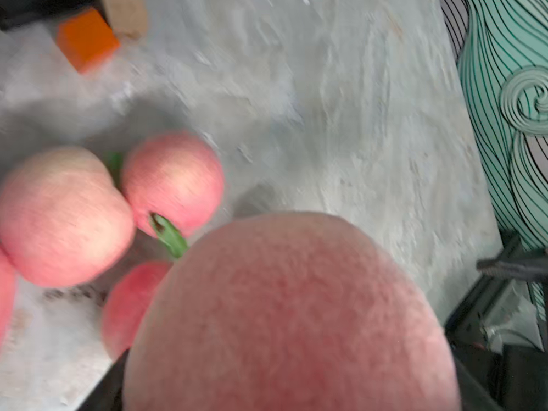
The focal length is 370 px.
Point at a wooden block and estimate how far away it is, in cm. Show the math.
Position in the image: (88, 42)
Edges: (65, 55), (107, 24)
Apparent size = √((107 - 65)² + (55 - 24)²) = 52 px
Actual size ≈ 3.7 cm
Depth = focal length · actual size / apparent size = 370 · 3.7 / 52 = 26.3 cm
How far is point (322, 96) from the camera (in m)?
0.434
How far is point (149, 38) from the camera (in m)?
0.321
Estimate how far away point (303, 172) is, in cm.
40.5
